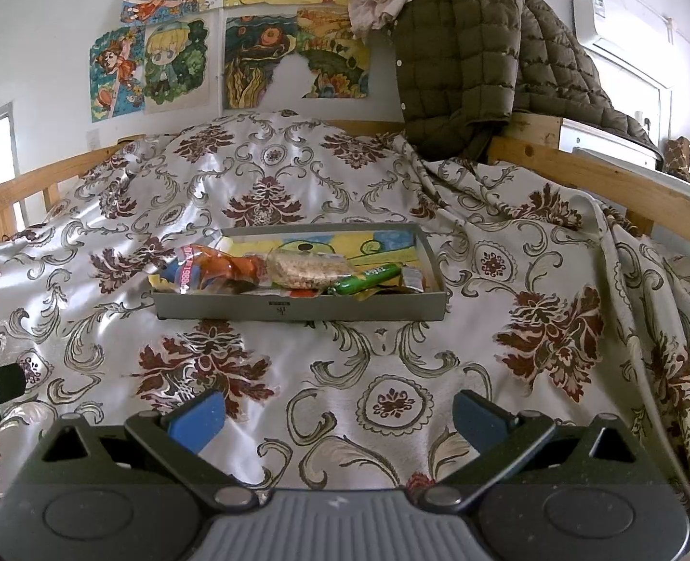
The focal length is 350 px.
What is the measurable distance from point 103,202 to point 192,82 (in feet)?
2.462

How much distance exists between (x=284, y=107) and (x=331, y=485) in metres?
1.264

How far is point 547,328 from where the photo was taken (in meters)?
0.359

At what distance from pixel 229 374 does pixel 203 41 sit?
4.143 ft

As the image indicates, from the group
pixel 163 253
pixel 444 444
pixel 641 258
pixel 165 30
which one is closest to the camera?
pixel 444 444

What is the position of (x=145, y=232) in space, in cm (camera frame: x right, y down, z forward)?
(-39.0, -10.0, 62.3)

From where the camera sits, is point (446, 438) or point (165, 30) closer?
point (446, 438)

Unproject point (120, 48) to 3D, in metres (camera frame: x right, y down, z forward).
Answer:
(-0.852, -0.918, 0.958)

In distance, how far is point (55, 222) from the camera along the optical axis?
0.501 metres

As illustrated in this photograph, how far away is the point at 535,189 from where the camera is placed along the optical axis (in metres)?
0.550

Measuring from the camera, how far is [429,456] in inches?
8.86

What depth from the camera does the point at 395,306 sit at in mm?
385

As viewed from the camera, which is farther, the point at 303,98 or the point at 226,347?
the point at 303,98

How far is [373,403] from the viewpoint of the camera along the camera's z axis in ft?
0.953

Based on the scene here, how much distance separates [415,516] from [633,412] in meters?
0.336

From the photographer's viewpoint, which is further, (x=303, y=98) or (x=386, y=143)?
(x=303, y=98)

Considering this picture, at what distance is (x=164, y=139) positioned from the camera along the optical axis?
1020 mm

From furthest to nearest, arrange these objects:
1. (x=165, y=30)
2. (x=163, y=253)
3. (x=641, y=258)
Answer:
(x=165, y=30)
(x=163, y=253)
(x=641, y=258)

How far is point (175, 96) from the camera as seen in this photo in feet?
3.602

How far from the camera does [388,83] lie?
3.912 feet

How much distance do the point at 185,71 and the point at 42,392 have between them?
1252 mm

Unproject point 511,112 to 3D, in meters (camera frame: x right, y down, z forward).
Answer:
(0.396, -0.407, 0.720)

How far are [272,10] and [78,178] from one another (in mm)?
878
